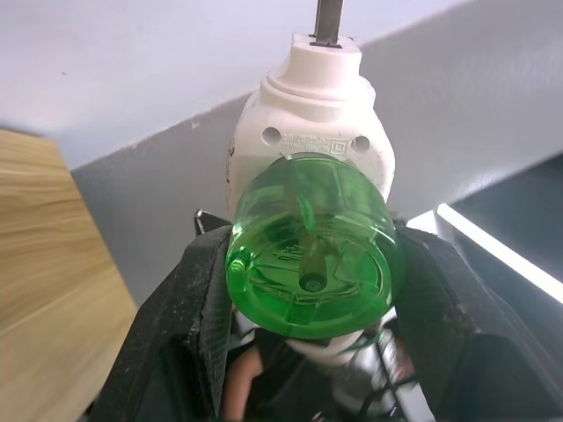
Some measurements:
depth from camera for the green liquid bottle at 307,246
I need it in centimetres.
Close to 7.6 centimetres.
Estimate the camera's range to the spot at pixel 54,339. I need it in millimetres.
Somewhere near 308 millimetres.
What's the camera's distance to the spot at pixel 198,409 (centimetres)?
6.5 centimetres.
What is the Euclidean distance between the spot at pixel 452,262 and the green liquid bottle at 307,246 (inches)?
1.2 inches or so.
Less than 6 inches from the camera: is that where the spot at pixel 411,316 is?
Yes.
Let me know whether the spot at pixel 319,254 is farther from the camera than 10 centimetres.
No.
